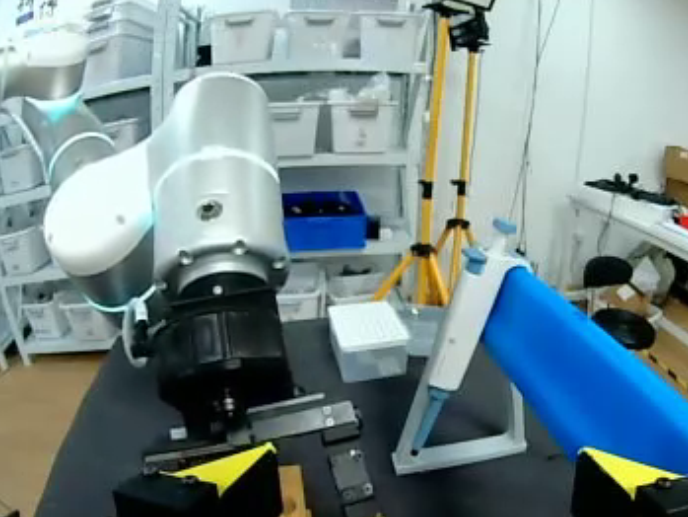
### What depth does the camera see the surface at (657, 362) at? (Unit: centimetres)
176.2 cm

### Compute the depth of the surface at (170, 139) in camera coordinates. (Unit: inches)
11.8 in

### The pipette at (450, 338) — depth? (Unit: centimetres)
31.2 cm

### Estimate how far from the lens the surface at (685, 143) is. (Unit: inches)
96.8 in

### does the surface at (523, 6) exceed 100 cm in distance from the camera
yes

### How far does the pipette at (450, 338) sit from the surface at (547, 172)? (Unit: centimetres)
256.8 cm

